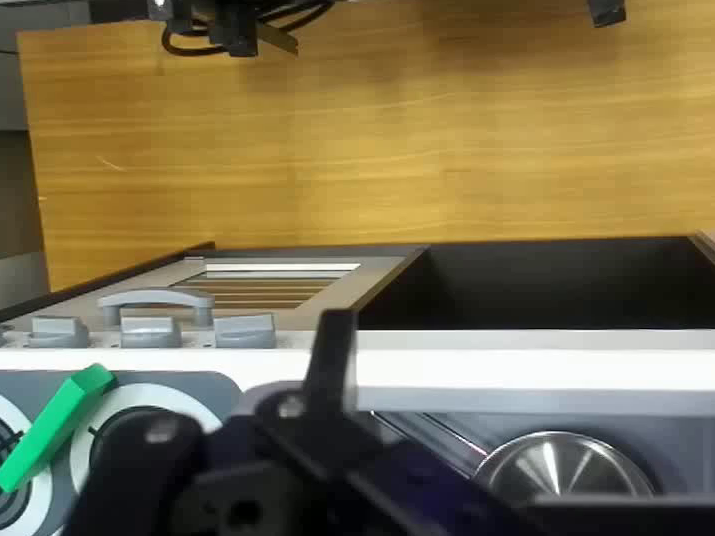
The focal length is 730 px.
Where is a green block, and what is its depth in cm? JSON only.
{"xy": [74, 402], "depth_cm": 41.9}
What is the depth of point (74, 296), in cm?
69.6
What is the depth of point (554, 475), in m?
0.456
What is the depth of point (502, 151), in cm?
90.5
